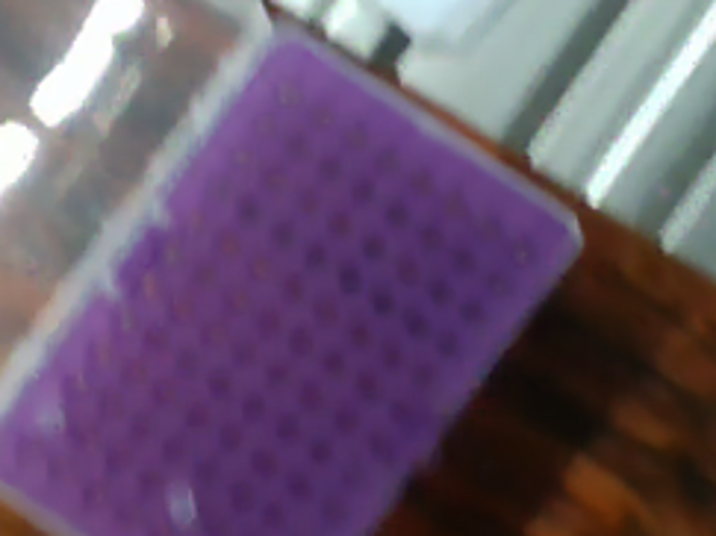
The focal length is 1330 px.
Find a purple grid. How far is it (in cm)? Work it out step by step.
Pixel: (246, 390)
Edge pixels: (133, 241), (429, 456)
Apparent size = √((429 - 133)² + (456 - 241)²) = 366 px
Physical size ≈ 7.9 cm
Depth = focal length · physical size / apparent size = 1330 · 7.9 / 366 = 28.7 cm
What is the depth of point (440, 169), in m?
0.288
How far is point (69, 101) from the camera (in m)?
0.331
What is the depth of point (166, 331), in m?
0.289
